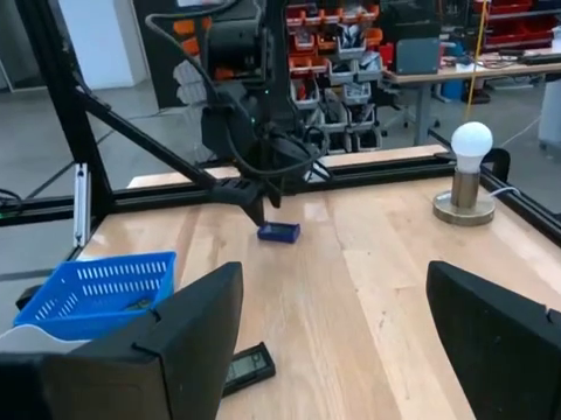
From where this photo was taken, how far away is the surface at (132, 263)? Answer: 512 mm.
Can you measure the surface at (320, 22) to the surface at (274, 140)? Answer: 1865 mm.
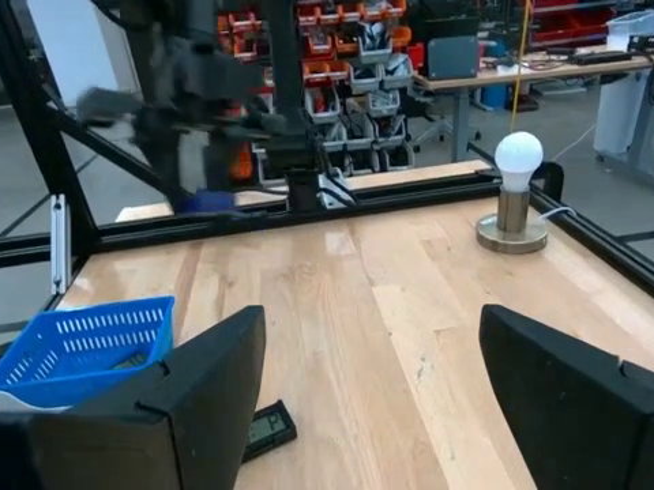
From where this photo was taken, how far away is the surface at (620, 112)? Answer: 2891 mm.
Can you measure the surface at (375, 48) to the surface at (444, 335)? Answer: 1958 mm.
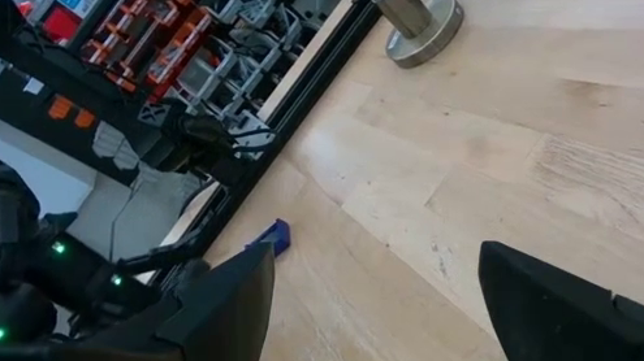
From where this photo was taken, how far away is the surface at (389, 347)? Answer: 311 mm.
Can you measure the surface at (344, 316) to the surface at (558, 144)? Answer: 218 mm.
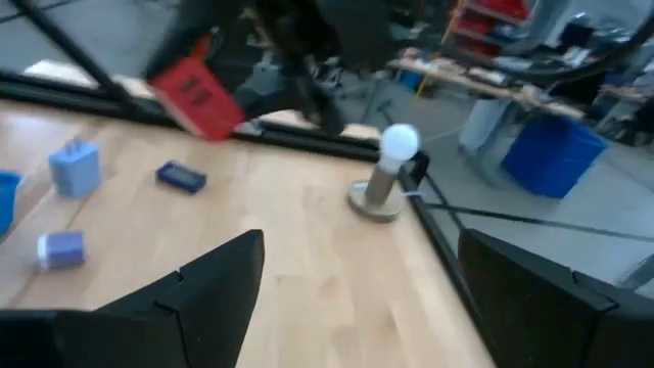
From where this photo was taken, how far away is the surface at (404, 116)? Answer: 3700 mm.
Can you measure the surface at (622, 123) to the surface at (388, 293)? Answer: 5804 mm.
